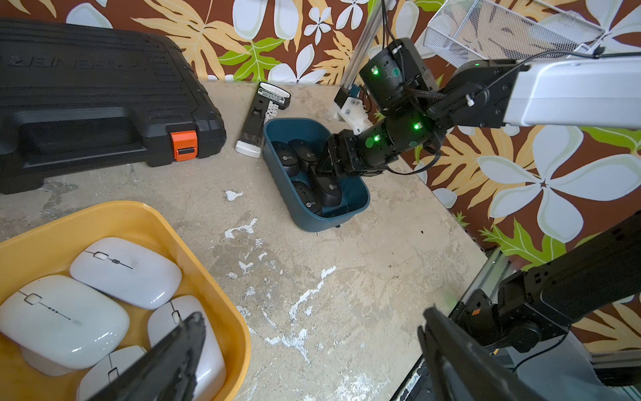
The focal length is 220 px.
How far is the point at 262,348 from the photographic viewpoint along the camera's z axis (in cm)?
29.5

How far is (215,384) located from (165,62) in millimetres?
488

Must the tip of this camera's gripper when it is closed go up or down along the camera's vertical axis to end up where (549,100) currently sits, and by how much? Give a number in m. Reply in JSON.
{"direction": "up", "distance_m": 0.136}

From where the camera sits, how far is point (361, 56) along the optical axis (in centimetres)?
82.3

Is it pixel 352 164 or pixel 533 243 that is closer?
pixel 352 164

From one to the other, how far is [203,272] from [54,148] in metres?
0.261

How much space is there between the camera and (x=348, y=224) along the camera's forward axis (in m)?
0.477

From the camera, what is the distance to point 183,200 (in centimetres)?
36.4

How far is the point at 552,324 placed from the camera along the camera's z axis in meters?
0.321

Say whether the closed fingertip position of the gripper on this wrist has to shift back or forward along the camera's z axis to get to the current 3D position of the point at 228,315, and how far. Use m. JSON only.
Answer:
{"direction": "forward", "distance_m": 0.159}

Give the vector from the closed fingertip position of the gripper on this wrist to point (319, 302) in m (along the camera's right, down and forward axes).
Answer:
(0.002, 0.108, 0.264)

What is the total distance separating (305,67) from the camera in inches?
29.56

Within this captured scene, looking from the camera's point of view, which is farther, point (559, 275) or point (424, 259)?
point (424, 259)

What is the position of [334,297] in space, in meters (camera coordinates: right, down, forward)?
(0.027, 0.157, 0.373)

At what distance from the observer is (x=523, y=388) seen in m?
0.059

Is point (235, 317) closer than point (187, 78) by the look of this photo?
Yes

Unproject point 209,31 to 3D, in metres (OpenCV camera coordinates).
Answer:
(-0.254, -0.360, 0.523)

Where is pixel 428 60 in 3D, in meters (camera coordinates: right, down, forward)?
(0.328, -0.377, 0.668)

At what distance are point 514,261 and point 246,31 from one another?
91.8cm

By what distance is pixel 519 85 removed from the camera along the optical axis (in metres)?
0.218

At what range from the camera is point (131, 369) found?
64 mm

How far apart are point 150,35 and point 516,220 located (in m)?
0.948

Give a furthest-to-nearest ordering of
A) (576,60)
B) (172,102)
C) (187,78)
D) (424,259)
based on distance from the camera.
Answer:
(424,259) → (187,78) → (172,102) → (576,60)

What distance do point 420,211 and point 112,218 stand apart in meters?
0.618

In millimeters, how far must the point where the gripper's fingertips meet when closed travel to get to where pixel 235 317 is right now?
190

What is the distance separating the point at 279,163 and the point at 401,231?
323 mm

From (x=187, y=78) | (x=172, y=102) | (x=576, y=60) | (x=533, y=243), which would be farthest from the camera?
(x=533, y=243)
